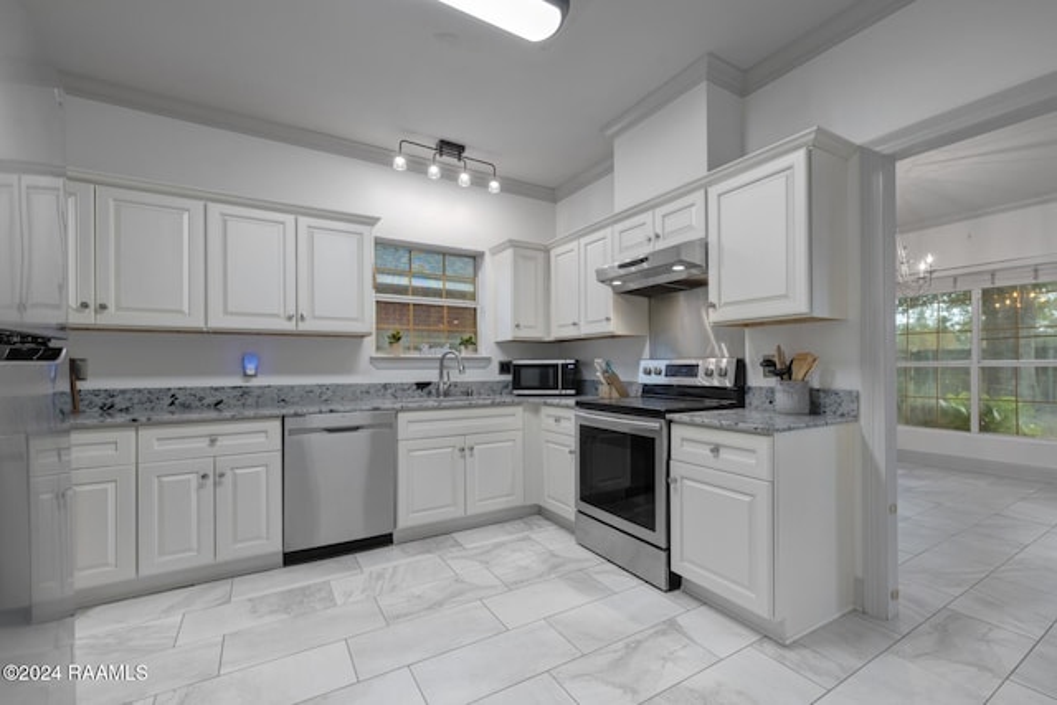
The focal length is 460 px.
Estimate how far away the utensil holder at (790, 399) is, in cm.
223.8
